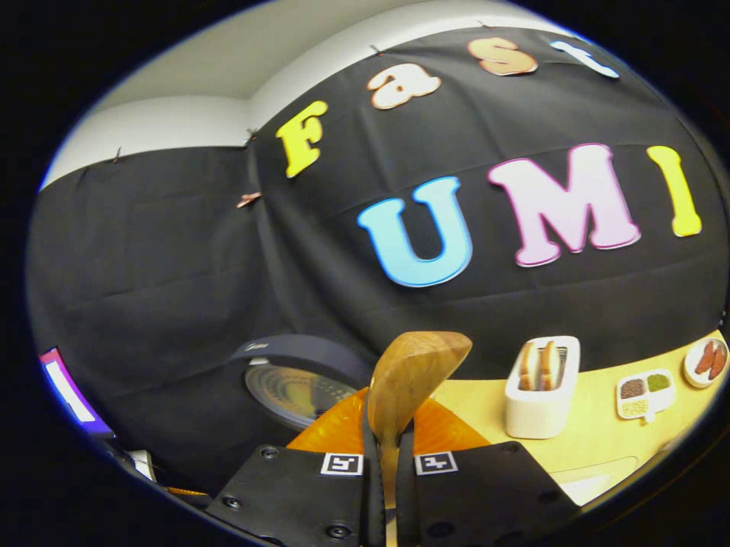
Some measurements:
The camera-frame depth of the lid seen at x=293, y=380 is 33 centimeters.
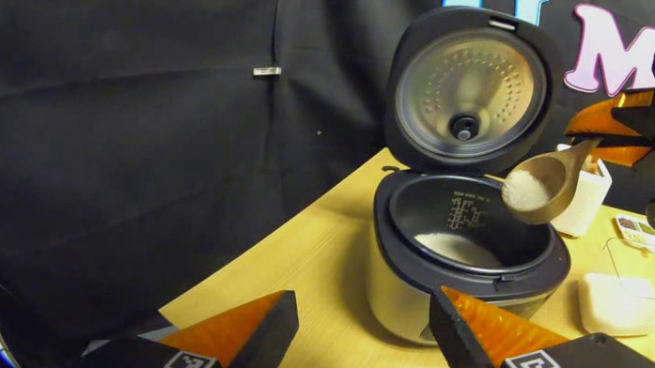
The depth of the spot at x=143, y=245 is 69 centimeters.
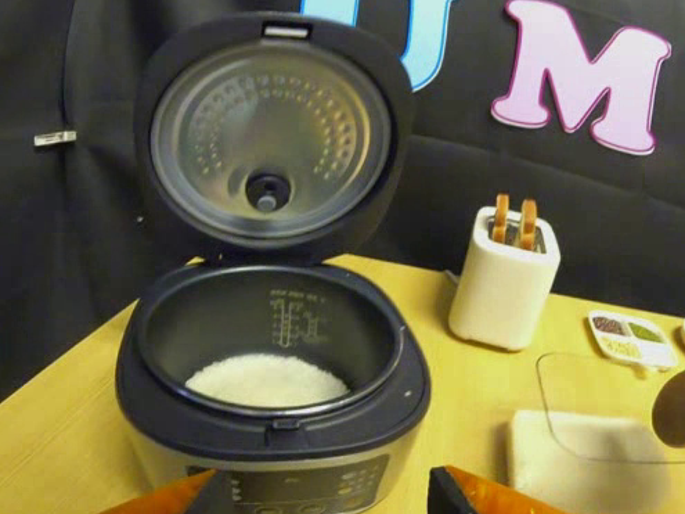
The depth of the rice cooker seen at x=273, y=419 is 24 centimeters.
